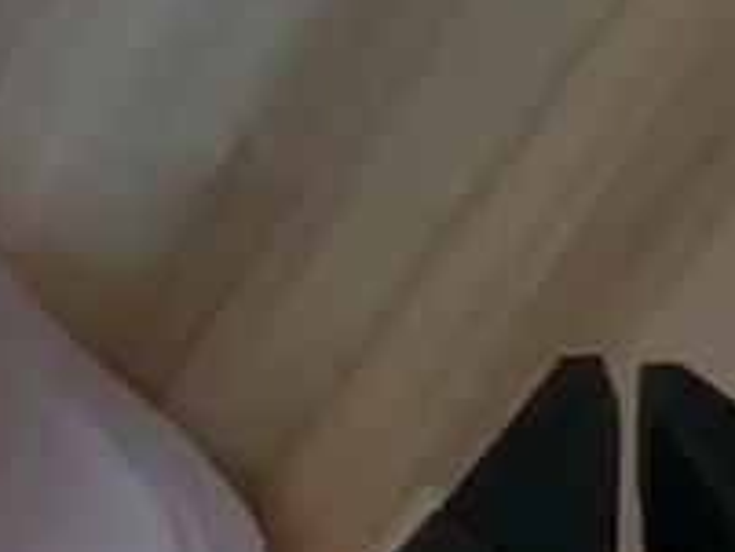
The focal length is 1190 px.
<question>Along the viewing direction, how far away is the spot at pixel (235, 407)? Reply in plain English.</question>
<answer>The z-distance from the camera to the spot at pixel (235, 407) is 0.288 meters.</answer>
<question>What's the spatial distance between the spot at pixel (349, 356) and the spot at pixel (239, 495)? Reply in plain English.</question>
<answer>The distance separating the spot at pixel (349, 356) and the spot at pixel (239, 495) is roughly 0.042 meters.</answer>
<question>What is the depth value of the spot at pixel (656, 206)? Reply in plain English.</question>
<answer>In this image, the depth of the spot at pixel (656, 206) is roughly 0.240 meters.</answer>
